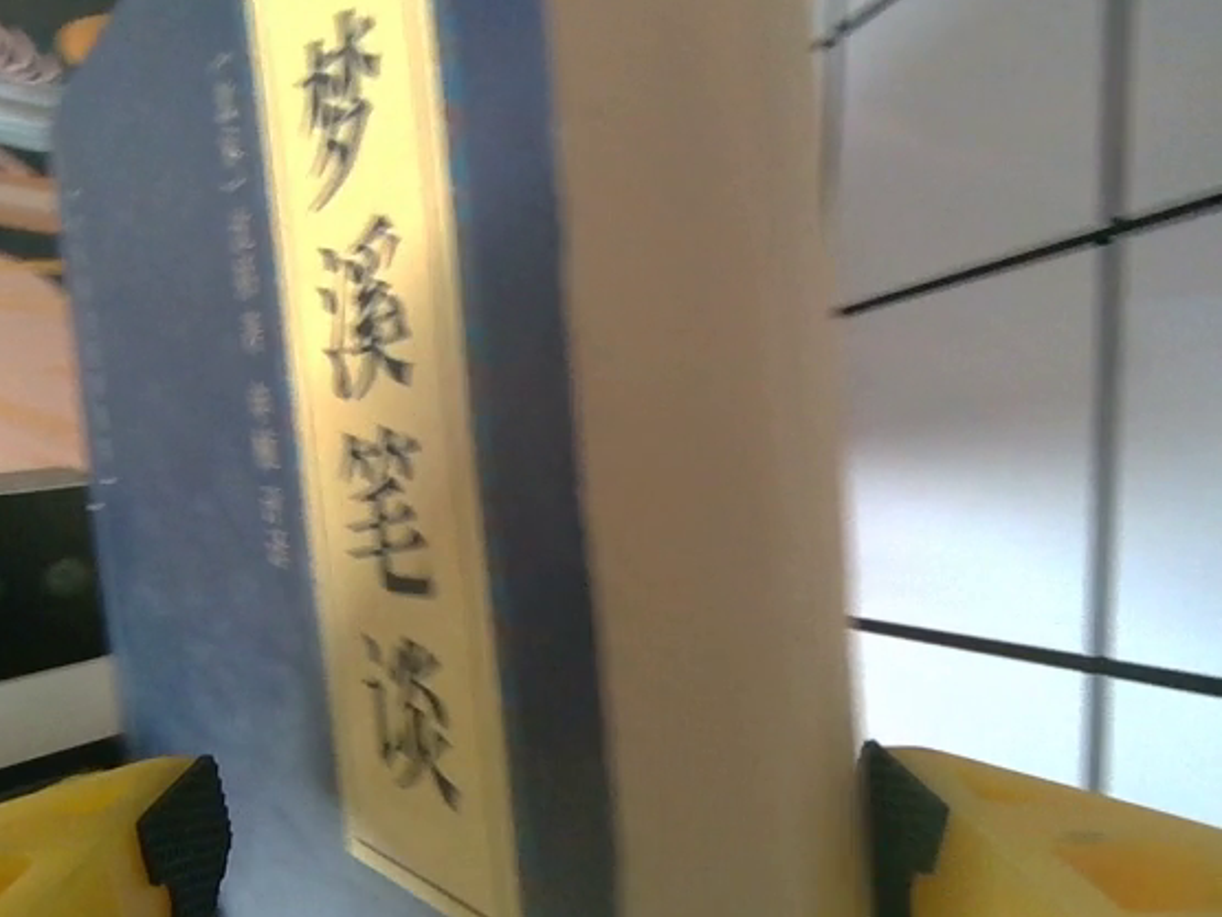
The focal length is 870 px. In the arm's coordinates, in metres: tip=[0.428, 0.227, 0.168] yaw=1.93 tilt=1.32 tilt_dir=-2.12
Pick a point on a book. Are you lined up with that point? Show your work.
Book: at (447, 269)
Where the gripper would land if lowered straight down: (537, 798)
Error right in the image: about 0.036 m (as if seen from straight overhead; perspective puts the point's pixel left of the landing spot)
Error up in the image: about 0.038 m
Image right, in the arm's axes = (cos(yaw), sin(yaw)) = (cos(1.93), sin(1.93)) = (-0.352, 0.936)
Image up, in the arm's axes = (-sin(yaw), cos(yaw)) = (-0.936, -0.352)
Move = error right * image right + error up * image up = 0.036 * (-0.352, 0.936) + 0.038 * (-0.936, -0.352) = (-0.048, 0.020) m
Target = tip + move = (0.428, 0.227) + (-0.048, 0.020) = (0.380, 0.247) m
Length of the move = sqrt((-0.048)^2 + 0.020^2) = 0.052 m
Lined up (within 0.02 m)? 0.052 >= 0.02, so no
